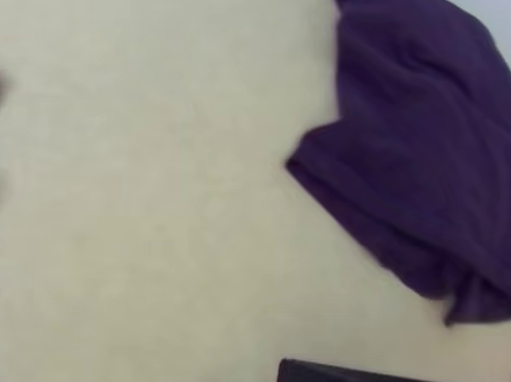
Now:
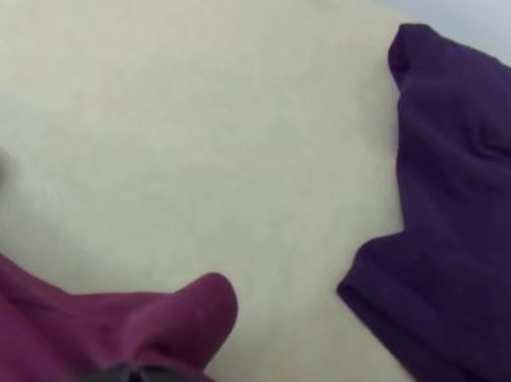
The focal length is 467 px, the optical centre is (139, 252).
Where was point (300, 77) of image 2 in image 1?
[255, 4]
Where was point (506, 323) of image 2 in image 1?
[427, 194]
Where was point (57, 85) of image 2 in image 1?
[54, 12]
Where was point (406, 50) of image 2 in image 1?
out of view
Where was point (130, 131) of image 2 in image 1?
[116, 46]
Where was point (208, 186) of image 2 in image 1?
[180, 87]
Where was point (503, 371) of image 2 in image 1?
[428, 233]
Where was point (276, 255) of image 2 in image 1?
[235, 138]
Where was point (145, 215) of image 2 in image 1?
[131, 108]
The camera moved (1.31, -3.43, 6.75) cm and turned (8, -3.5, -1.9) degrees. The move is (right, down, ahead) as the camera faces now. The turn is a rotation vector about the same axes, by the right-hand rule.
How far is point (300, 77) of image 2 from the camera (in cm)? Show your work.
In image 1: (255, 4)
Lens distortion: too large to triangulate
Estimated depth ≈ 29.9 cm
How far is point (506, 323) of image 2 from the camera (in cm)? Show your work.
In image 1: (427, 194)
Lens distortion: too large to triangulate
Estimated depth ≈ 19.2 cm
